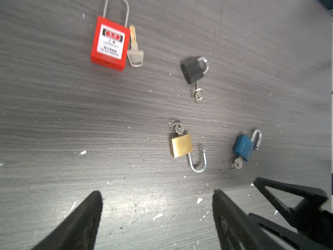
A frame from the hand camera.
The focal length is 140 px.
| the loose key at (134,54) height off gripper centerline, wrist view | 76 millimeters up |
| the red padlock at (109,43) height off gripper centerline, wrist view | 89 millimeters up |
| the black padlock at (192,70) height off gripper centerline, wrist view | 54 millimeters up |
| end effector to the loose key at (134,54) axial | 149 millimeters |
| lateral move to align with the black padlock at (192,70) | 61 millimeters right |
